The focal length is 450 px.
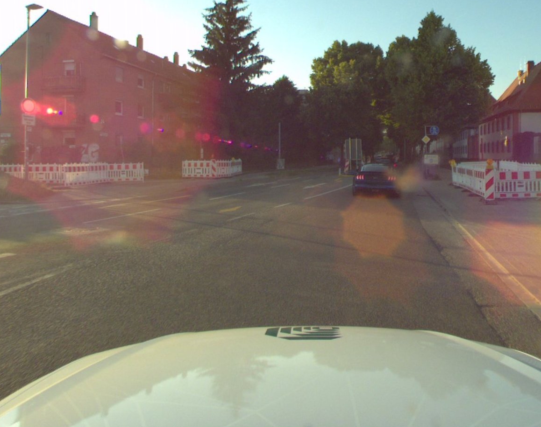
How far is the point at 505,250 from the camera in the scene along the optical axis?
24.8 ft

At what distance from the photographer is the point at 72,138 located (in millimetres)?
39323

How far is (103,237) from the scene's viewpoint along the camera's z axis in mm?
8862

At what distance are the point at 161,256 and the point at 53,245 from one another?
2343 mm

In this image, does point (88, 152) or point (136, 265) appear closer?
point (136, 265)

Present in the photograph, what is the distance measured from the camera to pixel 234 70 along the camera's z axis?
150ft

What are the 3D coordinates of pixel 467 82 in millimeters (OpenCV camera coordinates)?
(12603, -8230, 27387)

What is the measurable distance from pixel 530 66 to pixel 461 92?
43.4 m

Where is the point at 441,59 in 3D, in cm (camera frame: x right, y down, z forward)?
(1087, -962, 2717)

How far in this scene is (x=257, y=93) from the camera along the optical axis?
42.8m

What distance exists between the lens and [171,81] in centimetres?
4636

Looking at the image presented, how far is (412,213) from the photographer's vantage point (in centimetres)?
1252

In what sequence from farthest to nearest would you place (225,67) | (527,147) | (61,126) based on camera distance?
(527,147)
(225,67)
(61,126)

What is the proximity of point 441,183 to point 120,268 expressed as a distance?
876 inches

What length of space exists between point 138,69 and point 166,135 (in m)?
7.52

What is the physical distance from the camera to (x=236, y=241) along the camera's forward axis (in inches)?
327

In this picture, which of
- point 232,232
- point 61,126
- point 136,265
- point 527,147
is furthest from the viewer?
point 527,147

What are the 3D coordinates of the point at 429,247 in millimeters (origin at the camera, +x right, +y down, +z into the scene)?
(2824, 571, 7995)

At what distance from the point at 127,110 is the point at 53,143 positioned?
6.35 metres

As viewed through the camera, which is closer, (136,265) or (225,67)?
(136,265)

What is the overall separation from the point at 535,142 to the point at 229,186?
1526 inches

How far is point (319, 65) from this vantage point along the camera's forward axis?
62817 millimetres

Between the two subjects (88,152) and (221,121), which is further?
(221,121)
